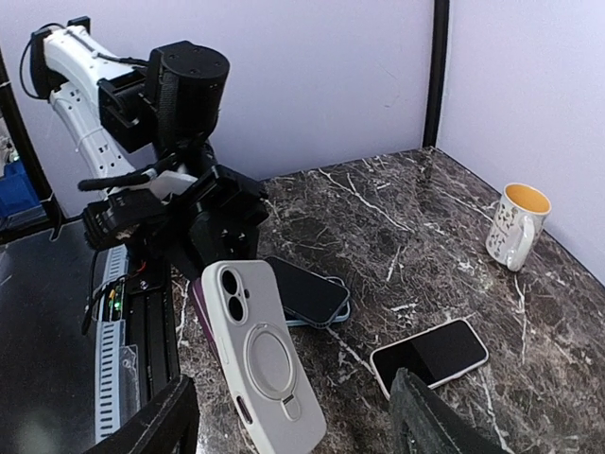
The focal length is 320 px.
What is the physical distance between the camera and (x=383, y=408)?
32.5 centimetres

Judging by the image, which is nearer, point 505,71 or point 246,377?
point 246,377

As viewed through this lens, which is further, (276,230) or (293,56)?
(293,56)

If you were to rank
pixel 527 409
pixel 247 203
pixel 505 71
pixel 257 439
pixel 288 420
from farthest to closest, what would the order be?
1. pixel 505 71
2. pixel 527 409
3. pixel 247 203
4. pixel 288 420
5. pixel 257 439

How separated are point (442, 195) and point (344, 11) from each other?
0.46m

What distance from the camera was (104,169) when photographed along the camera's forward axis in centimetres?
41.8

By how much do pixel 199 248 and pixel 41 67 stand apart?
39.7cm

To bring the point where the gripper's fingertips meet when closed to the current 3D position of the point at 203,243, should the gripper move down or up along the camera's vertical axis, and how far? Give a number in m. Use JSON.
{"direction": "up", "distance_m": 0.041}

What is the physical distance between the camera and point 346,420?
0.32 m

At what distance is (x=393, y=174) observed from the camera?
28.19 inches

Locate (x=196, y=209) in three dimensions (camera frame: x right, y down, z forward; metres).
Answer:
(-0.071, -0.014, 0.230)

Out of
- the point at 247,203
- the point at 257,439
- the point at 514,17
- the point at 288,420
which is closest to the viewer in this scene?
the point at 257,439

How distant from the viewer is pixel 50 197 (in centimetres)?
59.8

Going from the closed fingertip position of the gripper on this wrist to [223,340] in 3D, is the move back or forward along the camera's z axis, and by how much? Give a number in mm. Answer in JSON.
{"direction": "forward", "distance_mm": 96}

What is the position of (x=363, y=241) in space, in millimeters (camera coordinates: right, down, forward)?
(120, 23, 548)

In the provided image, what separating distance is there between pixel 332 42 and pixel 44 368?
83.1 centimetres

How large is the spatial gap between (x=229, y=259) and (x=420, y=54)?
30.63 inches

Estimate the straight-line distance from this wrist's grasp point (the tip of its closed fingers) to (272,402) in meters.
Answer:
0.12

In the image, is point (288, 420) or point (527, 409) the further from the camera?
point (527, 409)

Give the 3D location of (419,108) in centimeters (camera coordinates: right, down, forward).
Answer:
(34.8, -33.2, 81.2)

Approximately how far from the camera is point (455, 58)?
683 mm

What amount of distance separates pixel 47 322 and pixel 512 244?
779mm

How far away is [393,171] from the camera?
2.379 feet

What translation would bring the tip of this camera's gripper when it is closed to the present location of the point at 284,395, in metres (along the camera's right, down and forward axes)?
(-0.007, 0.065, 0.112)

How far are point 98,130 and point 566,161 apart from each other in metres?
0.83

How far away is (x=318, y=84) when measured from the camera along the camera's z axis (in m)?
0.69

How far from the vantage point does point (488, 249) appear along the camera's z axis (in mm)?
494
